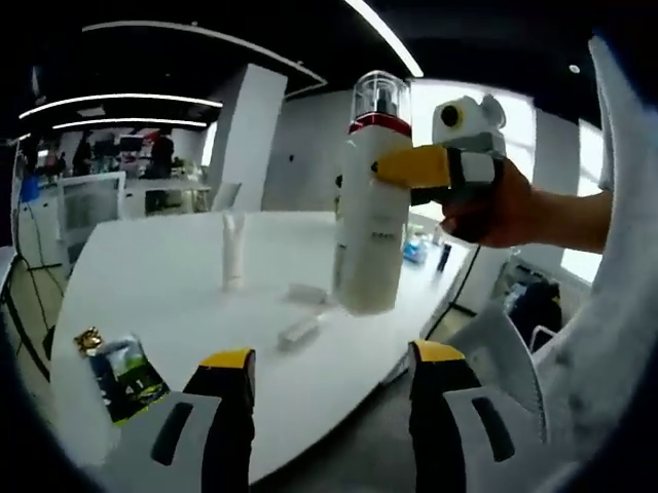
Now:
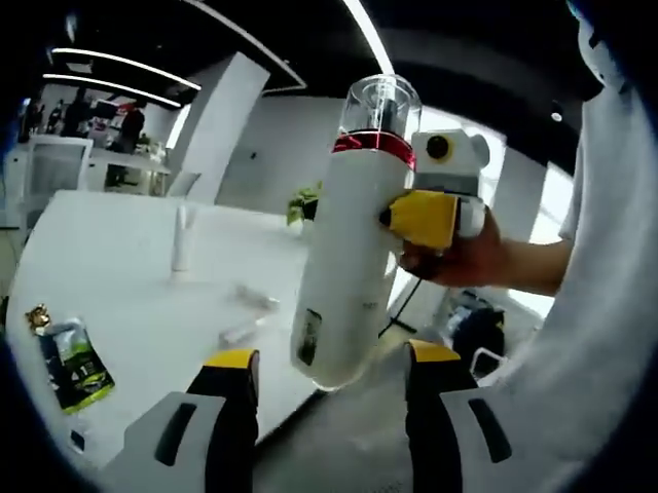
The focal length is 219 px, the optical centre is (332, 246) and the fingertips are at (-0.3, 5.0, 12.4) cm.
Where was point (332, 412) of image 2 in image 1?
[397, 402]
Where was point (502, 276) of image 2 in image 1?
[543, 233]
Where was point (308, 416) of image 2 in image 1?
[377, 406]
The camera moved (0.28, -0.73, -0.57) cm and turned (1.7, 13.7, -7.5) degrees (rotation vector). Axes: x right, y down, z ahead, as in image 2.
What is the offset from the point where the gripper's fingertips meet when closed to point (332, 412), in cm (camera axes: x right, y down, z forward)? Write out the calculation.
Match in image 1: (397, 402)
Lens distortion: too large to triangulate
Depth by eye ≈ 26.6 cm
Right of the camera ≈ -0.1 cm
Down from the camera ≈ 25.8 cm
From the fingertips = (right, down, depth) − fingertips = (-0.1, 25.8, 26.6) − (-0.3, 5.0, 12.4) = (0.2, 20.8, 14.2) cm
Would the fingertips close on that exact spot? no
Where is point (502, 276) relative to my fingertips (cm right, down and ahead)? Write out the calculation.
Match in image 1: (543, 233)
Lens distortion: too large to triangulate
Depth by eye ≈ 17.7 cm
Right of the camera ≈ 17.8 cm
Down from the camera ≈ 3.2 cm
From the fingertips = (right, down, depth) − fingertips = (17.8, 3.2, 17.7) − (-0.3, 5.0, 12.4) = (18.1, -1.8, 5.3) cm
Would the fingertips close on that exact spot? no
